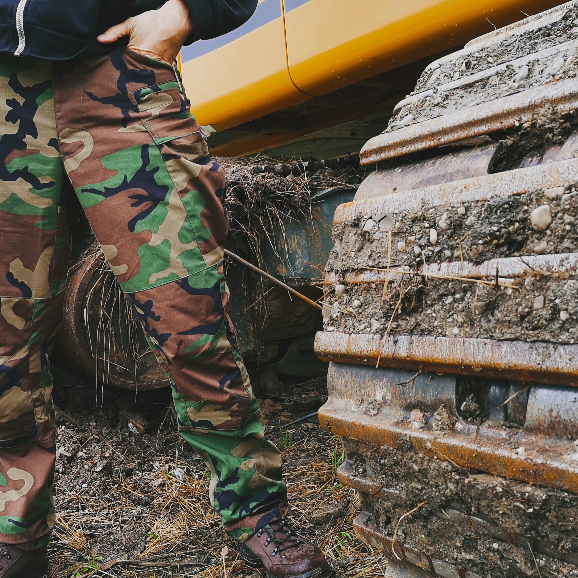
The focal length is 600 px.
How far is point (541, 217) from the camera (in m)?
0.854
